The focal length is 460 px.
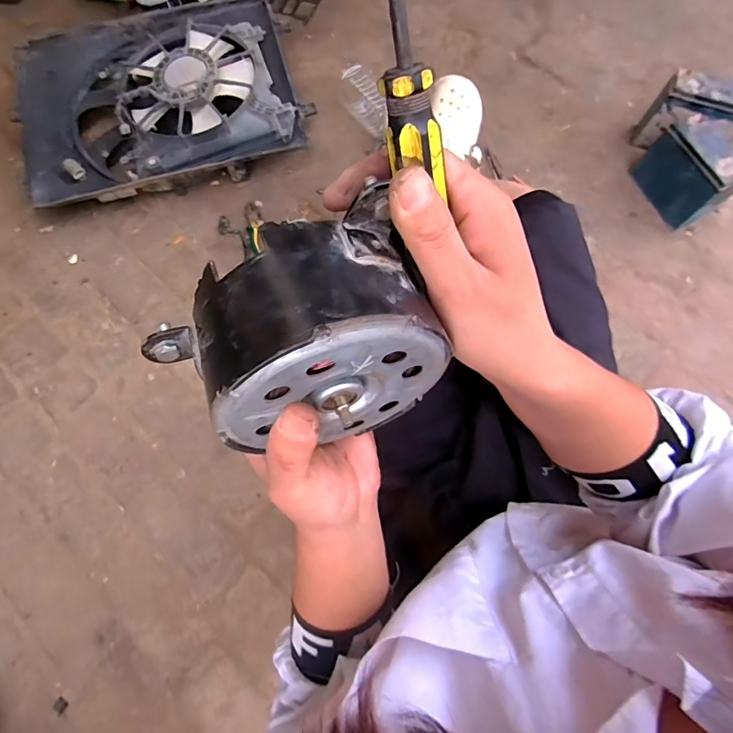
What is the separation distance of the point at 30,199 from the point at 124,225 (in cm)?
20.2

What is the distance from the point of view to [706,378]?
0.969 m

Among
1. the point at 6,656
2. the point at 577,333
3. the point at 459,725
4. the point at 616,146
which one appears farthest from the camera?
the point at 616,146

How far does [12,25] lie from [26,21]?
1.55 inches

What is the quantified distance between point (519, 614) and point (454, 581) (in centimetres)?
4.1

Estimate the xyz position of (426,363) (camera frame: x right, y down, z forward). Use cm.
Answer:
(2.6, -0.2, 20.6)

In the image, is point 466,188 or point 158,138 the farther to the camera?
point 158,138

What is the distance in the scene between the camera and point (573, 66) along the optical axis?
45.58 inches

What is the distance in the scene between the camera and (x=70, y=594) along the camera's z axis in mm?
856

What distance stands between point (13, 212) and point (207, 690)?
1112mm

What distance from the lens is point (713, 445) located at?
0.317 m

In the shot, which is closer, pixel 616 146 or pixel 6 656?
pixel 6 656

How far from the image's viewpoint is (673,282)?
102.5 centimetres

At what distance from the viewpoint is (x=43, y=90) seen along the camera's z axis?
3.517ft

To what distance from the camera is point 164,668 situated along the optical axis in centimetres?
82.7

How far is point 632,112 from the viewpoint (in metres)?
1.138

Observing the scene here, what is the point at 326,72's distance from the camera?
3.958 ft

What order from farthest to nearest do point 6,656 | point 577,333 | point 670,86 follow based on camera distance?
1. point 670,86
2. point 6,656
3. point 577,333

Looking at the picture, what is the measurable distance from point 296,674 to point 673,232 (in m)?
1.156

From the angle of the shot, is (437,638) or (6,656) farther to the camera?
(6,656)

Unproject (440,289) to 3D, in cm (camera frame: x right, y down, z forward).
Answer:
(3.1, -3.4, 19.4)

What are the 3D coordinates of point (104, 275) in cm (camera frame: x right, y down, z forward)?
(-60.9, -21.6, 103.0)

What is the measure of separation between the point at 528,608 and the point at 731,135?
1.152m
